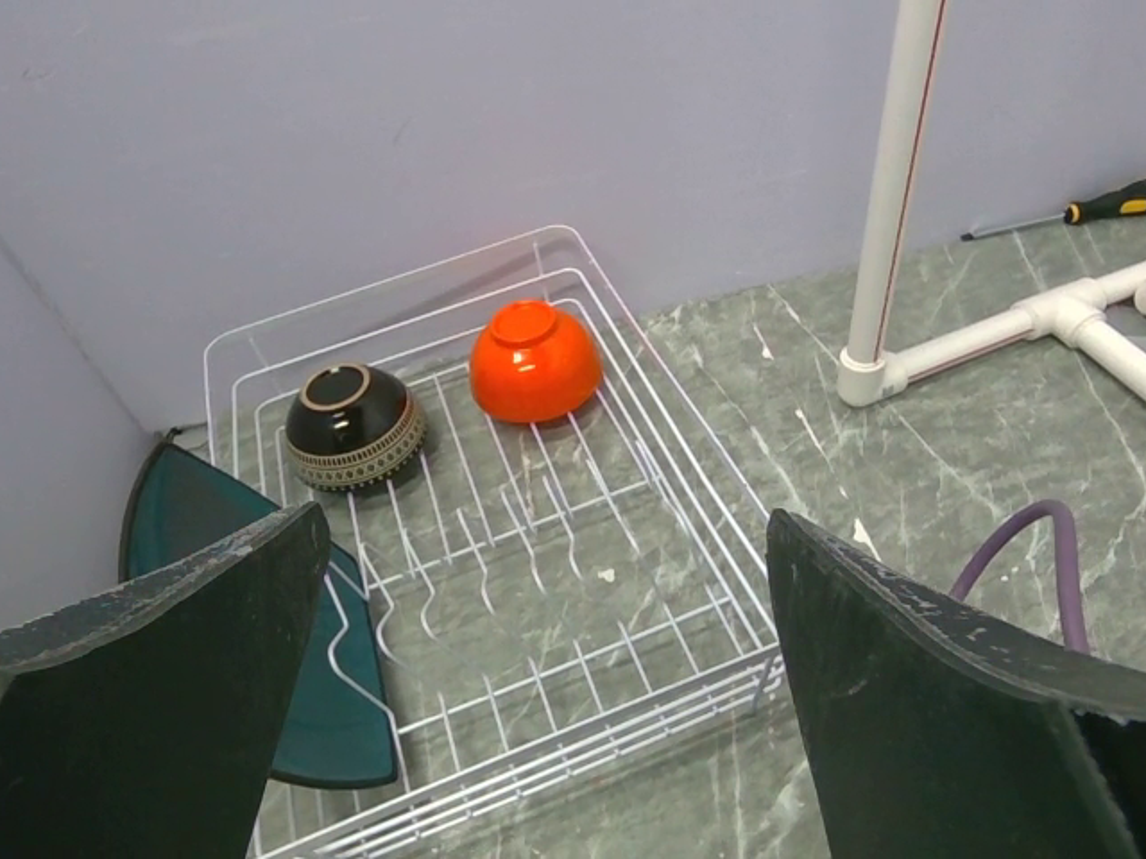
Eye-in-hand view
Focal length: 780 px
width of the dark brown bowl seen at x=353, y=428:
10.1 cm
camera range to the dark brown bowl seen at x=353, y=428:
57.1 cm
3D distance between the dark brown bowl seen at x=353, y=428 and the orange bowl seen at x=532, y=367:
14.1 cm
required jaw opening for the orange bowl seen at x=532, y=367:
10.2 cm
